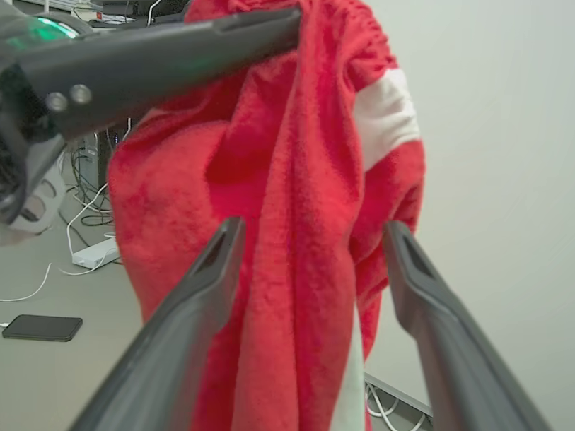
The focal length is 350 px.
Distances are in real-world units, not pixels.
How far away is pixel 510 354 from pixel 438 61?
53.8cm

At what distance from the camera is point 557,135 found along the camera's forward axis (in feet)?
1.614

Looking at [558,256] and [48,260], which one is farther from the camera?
[48,260]

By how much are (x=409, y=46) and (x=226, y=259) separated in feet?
2.090

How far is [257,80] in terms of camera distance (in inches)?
4.01

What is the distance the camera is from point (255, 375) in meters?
0.101

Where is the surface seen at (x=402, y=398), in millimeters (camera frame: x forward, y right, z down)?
(740, 250, 402)

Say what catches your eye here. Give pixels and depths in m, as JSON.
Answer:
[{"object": "phone", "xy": [42, 327], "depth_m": 0.919}]

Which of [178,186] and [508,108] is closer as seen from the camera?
[178,186]

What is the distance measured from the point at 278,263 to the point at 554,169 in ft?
1.927

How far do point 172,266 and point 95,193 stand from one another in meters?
1.937

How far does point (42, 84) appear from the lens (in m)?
0.083

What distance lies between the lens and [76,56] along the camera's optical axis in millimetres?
84

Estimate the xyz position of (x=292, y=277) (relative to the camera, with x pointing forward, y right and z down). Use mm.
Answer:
(102, 1, 18)

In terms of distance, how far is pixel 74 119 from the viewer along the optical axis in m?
0.088

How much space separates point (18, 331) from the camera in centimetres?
89.2

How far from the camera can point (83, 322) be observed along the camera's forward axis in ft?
3.140

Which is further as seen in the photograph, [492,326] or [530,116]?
[492,326]
